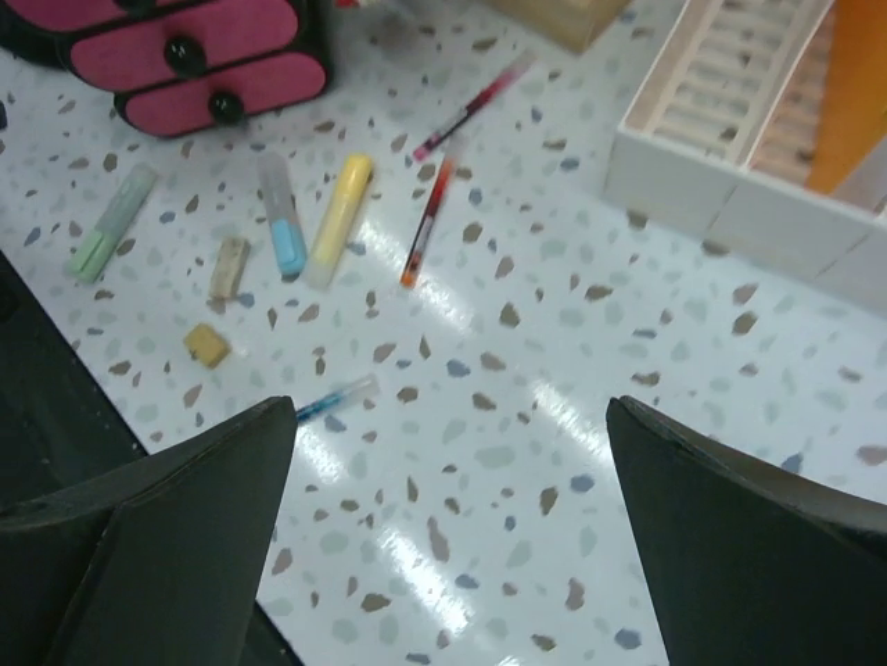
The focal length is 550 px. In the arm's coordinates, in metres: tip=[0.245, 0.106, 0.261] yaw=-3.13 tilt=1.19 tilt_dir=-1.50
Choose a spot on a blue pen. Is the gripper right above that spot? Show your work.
Blue pen: pixel (291, 253)
Going straight down, the gripper lands at: (508, 475)
Gap right in the picture ≈ -0.170 m
Gap up in the picture ≈ 0.176 m
Picture right, in the arm's axes = (cos(yaw), sin(yaw)) = (cos(-3.13), sin(-3.13)) = (-1.000, -0.012)
Picture up, in the arm's axes = (-sin(yaw), cos(yaw)) = (0.012, -1.000)
Move = gap right × picture right + gap up × picture up = -0.170 × (-1.000, -0.012) + 0.176 × (0.012, -1.000) = (0.172, -0.174) m
Target = tip + move = (0.245, 0.106) + (0.172, -0.174) = (0.417, -0.068) m
Distance to move = √(0.172² + (-0.174)²) = 0.245 m
Lined up (within 0.02 m)? 0.245 ≥ 0.02, so no
